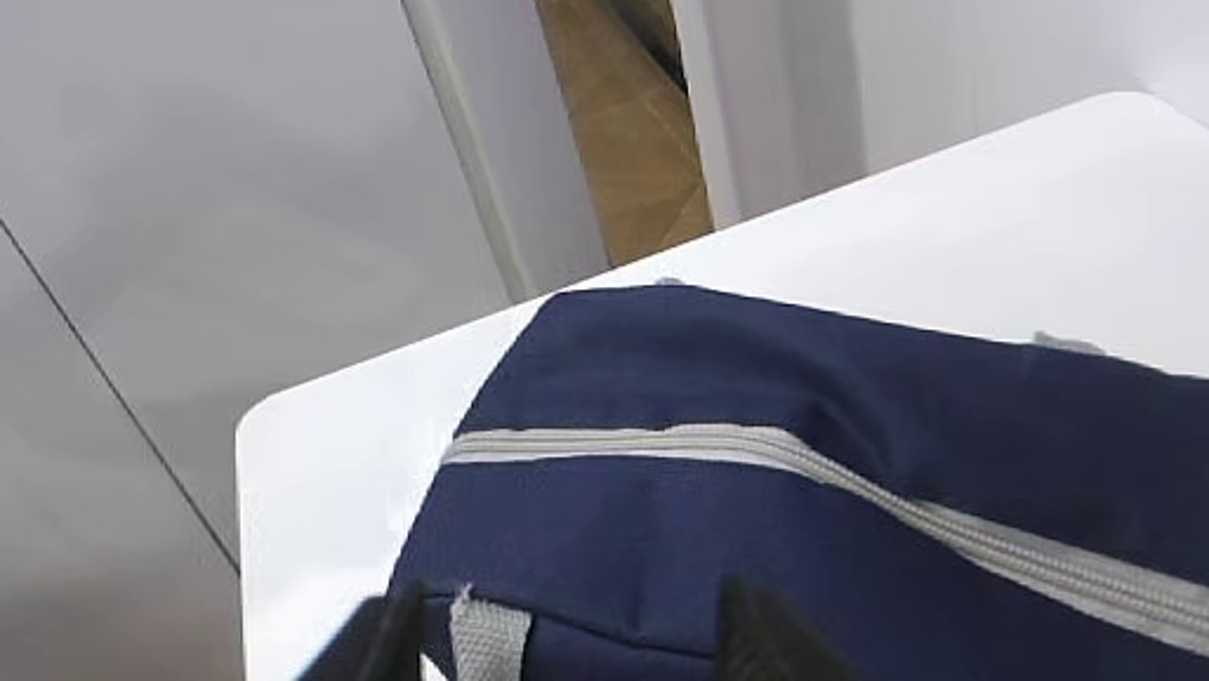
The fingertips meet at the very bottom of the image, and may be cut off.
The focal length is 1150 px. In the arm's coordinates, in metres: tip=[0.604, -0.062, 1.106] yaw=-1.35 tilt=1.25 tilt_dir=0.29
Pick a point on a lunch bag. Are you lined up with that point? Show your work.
Lunch bag: at (875, 503)
Going straight down, the gripper lands: below the picture
Gap right in the picture ≈ 0.056 m
Gap up in the picture ≈ 0.107 m
Picture right, in the arm's axes = (cos(yaw), sin(yaw)) = (cos(-1.35), sin(-1.35)) = (0.219, -0.976)
Picture up, in the arm's axes = (-sin(yaw), cos(yaw)) = (0.976, 0.219)
Move = gap right × picture right + gap up × picture up = 0.056 × (0.219, -0.976) + 0.107 × (0.976, 0.219) = (0.117, -0.031) m
Goal = tip + move = (0.604, -0.062) + (0.117, -0.031) = (0.721, -0.093) m
Distance to move = √(0.117² + (-0.031)²) = 0.121 m
Lined up (within 0.02 m)? 0.121 ≥ 0.02, so no
